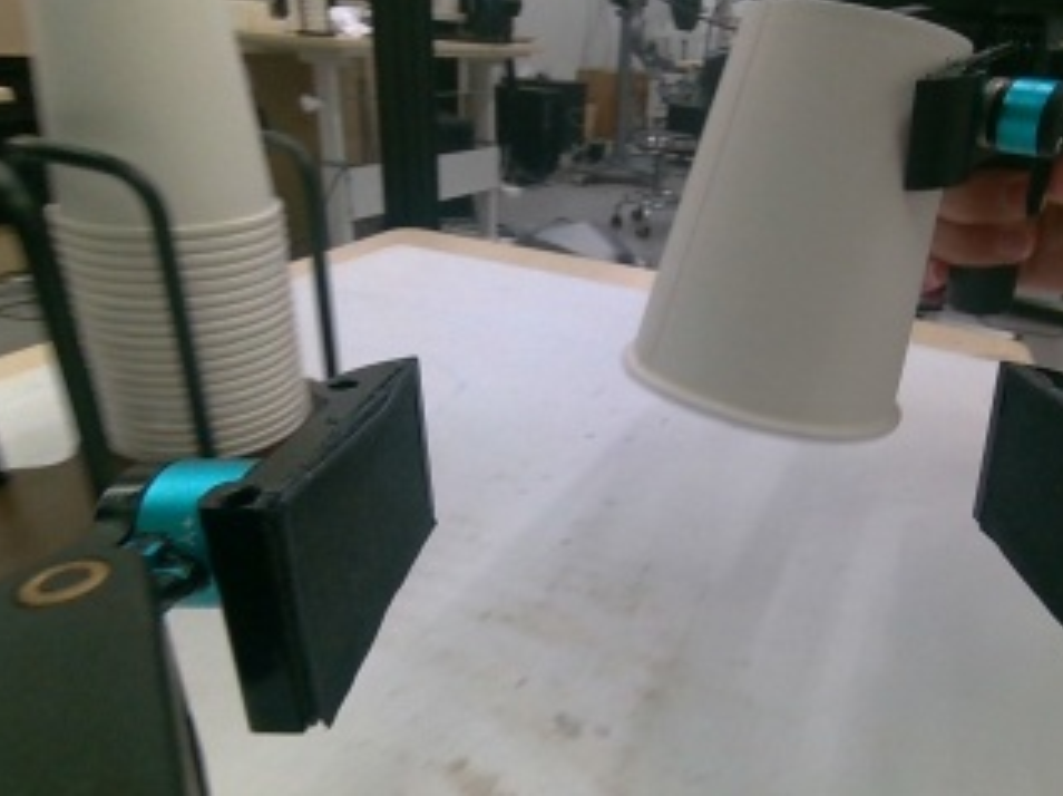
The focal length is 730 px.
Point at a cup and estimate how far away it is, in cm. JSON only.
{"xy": [770, 346], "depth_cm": 16.3}
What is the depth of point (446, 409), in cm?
36.9
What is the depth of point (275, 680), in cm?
6.3
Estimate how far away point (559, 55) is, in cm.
410.3
